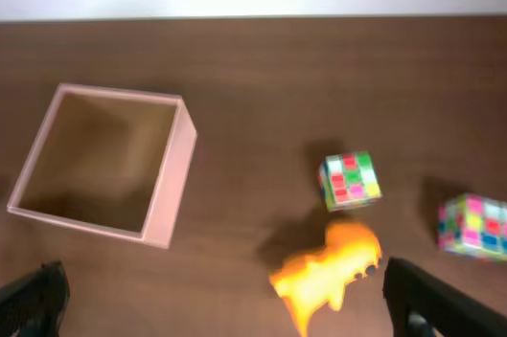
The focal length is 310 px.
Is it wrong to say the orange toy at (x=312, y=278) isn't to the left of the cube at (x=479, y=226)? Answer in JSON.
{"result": "yes"}

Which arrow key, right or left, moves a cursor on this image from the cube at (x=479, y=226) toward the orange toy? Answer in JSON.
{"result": "left"}

